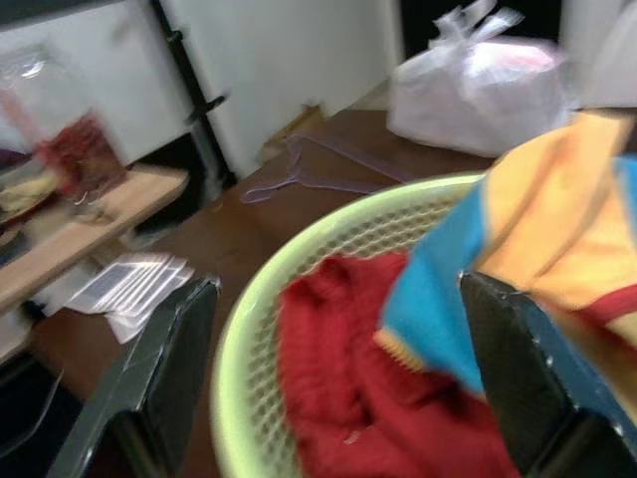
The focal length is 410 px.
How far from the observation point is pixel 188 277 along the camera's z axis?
0.459 m

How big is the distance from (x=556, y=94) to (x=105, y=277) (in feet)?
1.984

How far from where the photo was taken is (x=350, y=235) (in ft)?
1.084

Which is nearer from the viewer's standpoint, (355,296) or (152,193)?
(355,296)

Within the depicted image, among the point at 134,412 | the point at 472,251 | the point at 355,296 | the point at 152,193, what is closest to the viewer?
the point at 134,412

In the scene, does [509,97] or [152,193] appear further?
[152,193]

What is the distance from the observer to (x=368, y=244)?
1.096 ft

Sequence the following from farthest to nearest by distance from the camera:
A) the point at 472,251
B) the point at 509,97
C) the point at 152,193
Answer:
the point at 152,193 > the point at 509,97 > the point at 472,251

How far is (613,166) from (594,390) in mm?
198

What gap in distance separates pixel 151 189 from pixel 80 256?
0.558 feet

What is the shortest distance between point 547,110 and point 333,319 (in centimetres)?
41.3

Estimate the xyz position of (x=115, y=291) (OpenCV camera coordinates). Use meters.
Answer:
(-0.234, 0.061, 0.465)

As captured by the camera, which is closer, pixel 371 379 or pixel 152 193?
pixel 371 379

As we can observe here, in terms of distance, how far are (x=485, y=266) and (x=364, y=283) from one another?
10.2 cm

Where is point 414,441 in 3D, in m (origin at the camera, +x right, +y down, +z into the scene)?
(0.048, 0.101, 0.200)

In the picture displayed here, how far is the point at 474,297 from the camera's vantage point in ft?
0.327

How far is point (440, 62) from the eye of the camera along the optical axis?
0.501 metres

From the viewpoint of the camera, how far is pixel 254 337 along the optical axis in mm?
255

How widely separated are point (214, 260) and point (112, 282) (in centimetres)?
12.6

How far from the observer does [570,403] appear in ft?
0.207

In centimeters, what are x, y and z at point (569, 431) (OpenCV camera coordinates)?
(4.1, 3.1, 6.5)

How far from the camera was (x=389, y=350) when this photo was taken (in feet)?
0.765

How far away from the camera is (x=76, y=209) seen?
64.7 centimetres
